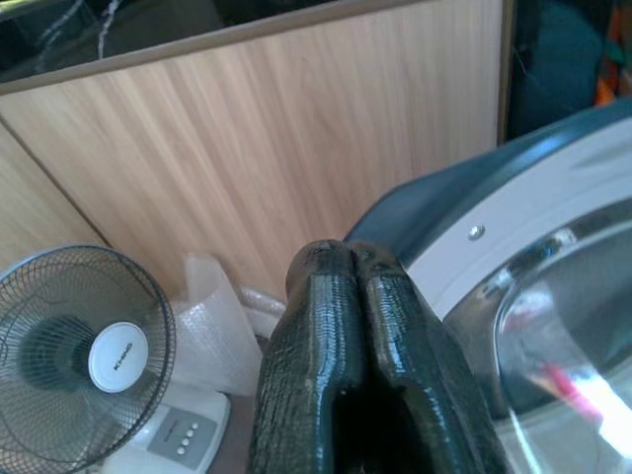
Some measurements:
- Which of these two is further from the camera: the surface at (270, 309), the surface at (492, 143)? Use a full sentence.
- Of the surface at (270, 309) and the surface at (492, 143), the more remote from the camera is the surface at (270, 309).
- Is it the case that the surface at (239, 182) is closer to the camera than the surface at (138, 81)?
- No.
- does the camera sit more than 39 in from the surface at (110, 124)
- No.
